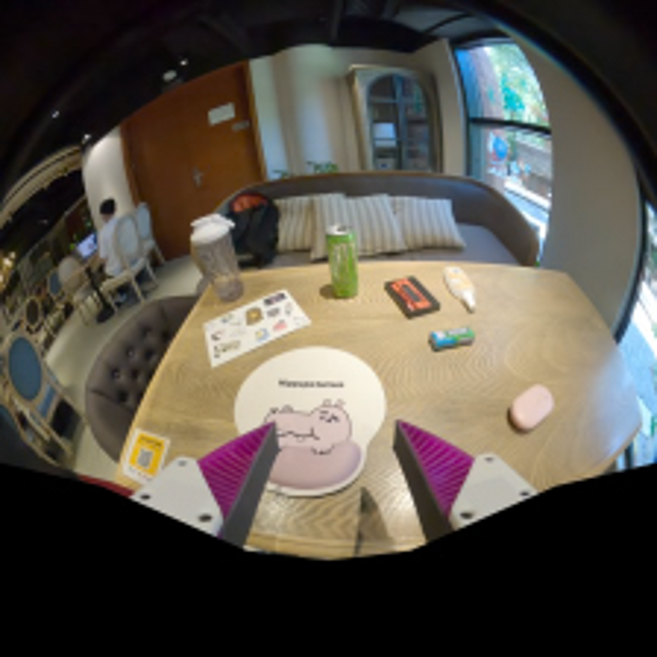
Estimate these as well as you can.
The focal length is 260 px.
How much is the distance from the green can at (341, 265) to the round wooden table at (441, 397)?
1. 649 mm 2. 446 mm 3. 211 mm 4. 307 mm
4
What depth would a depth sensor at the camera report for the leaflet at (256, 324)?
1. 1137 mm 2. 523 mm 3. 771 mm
2
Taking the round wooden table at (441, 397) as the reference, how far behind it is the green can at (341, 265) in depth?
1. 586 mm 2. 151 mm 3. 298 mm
2
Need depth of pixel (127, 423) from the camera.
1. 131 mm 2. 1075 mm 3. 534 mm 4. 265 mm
3
